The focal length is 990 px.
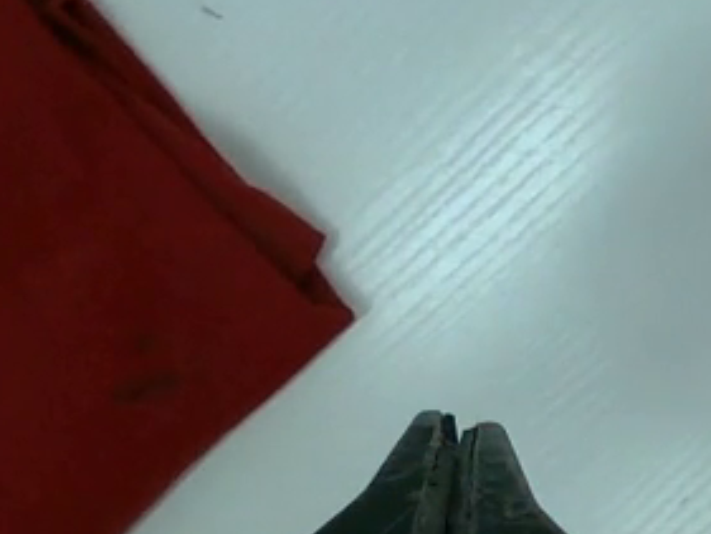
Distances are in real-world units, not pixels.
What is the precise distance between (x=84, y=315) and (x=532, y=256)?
128 mm

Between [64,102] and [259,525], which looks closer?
[64,102]

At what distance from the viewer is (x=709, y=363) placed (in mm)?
275

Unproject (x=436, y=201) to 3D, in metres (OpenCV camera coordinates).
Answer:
(0.024, -0.019, 0.291)

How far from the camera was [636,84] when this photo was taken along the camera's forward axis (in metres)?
0.27

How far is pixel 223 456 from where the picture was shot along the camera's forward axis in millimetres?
322

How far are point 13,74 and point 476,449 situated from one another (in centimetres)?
21.6

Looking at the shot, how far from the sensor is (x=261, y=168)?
30.4cm

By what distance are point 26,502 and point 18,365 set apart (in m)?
0.04

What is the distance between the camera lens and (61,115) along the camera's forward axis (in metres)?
0.29

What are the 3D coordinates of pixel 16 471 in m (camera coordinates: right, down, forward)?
(-0.100, 0.061, 0.308)

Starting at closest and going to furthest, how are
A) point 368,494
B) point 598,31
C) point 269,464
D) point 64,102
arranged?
point 368,494, point 598,31, point 64,102, point 269,464

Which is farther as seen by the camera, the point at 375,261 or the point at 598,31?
the point at 375,261

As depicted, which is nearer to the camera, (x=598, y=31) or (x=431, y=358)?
(x=598, y=31)

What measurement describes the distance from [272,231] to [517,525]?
0.661 ft

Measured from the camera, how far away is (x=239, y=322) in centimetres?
28.7

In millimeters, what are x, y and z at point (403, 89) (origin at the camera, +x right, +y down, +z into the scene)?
(14, -51, 289)

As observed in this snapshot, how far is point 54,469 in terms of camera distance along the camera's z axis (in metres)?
0.30

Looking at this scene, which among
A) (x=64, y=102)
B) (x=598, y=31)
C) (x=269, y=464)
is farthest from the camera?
(x=269, y=464)

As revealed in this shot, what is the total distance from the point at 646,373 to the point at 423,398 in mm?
68

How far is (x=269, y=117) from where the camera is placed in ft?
0.99

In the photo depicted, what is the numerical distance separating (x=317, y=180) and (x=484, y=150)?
5.1 centimetres

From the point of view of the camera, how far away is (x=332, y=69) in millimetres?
294
